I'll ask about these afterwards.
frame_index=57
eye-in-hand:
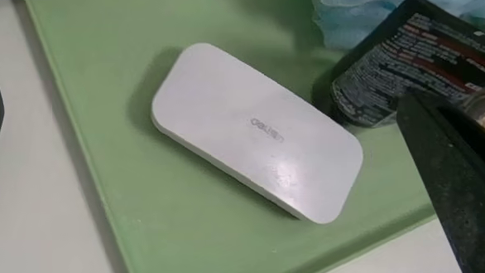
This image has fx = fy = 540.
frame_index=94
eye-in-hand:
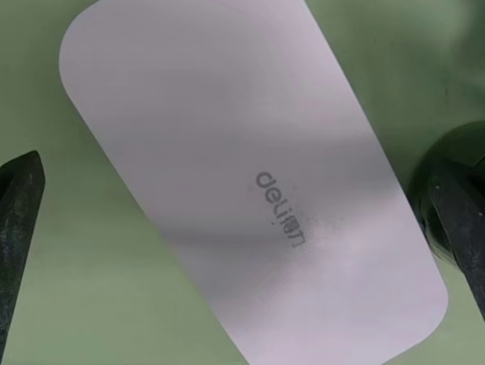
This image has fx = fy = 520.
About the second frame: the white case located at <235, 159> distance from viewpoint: 5.1 in
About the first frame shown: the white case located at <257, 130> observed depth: 12.5 in
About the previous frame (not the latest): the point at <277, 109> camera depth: 12.8 in
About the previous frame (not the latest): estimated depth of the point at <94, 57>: 12.8 in
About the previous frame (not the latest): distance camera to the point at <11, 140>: 11.9 in
